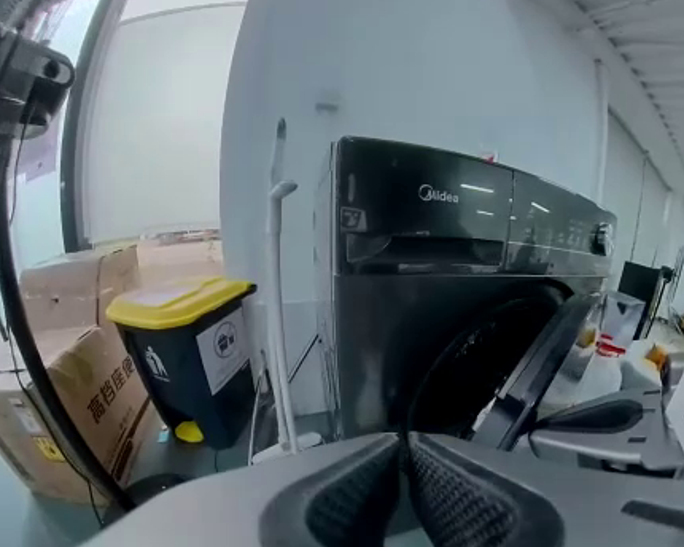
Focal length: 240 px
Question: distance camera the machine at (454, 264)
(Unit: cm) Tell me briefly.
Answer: That's 25.9 cm.

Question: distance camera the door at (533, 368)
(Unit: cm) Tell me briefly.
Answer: That's 15.9 cm.

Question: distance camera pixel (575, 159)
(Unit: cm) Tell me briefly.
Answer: That's 118.6 cm.

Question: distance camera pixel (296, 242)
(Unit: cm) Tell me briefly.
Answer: That's 101.3 cm.

